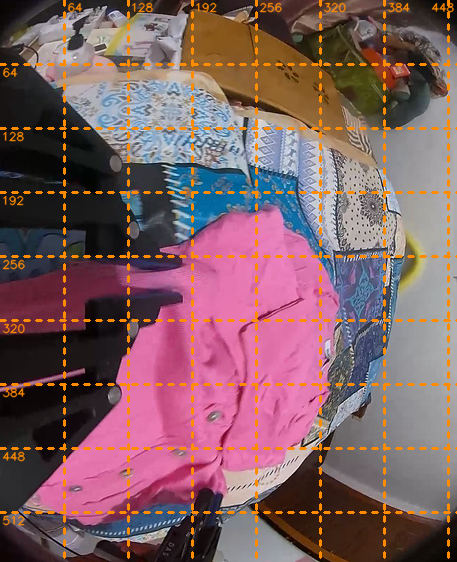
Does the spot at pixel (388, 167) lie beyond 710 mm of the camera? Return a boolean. True
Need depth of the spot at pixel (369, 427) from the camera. 1201 mm
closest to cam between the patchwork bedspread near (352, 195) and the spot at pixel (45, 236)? The spot at pixel (45, 236)
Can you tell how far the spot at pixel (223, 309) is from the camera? 182 mm
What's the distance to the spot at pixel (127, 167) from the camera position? 170 mm
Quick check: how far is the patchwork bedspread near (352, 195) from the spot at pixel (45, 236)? 540 mm
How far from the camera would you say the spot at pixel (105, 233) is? 65 mm
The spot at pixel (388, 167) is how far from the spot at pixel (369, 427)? 1948 mm
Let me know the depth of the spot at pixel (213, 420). 184 mm
